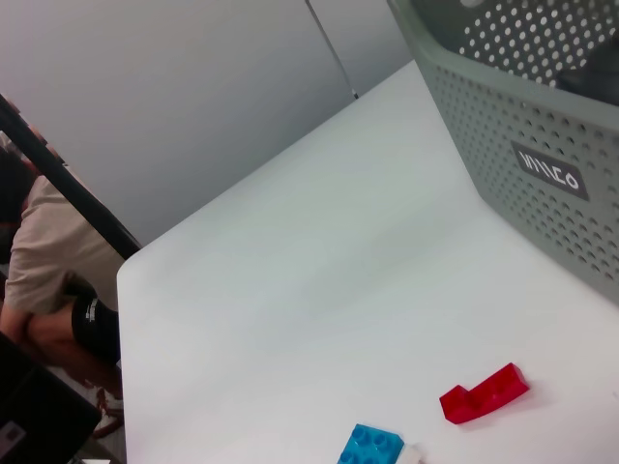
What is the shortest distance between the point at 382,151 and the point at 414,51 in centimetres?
23.4

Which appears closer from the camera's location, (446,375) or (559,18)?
(446,375)

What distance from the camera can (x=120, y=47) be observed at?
2.403 feet

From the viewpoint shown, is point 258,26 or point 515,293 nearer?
point 515,293

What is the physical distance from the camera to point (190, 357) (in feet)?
1.72

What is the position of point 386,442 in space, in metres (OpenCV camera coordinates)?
(0.041, 0.121, 0.344)

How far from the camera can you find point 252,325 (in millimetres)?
511

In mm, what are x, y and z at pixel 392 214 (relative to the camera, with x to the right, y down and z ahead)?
(69, -18, 526)

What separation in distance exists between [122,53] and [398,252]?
0.47 m

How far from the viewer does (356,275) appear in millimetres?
489

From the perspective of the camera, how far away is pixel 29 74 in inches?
28.41

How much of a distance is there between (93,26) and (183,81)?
0.12 m

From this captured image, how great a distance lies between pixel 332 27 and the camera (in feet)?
2.59

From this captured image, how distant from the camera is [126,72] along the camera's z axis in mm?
749

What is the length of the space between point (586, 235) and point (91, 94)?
639mm

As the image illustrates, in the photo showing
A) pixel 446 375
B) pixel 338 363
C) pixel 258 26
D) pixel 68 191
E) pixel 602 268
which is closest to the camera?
pixel 602 268

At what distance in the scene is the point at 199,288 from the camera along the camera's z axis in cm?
59.9

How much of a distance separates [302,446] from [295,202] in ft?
0.97

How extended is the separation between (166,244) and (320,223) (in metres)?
0.23

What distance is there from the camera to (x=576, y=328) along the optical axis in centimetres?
35.1

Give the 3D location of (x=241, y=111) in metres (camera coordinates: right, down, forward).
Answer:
(-0.103, -0.170, 0.812)

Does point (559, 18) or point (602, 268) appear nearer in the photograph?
point (602, 268)

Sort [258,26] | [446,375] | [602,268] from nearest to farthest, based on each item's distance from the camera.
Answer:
[602,268] → [446,375] → [258,26]
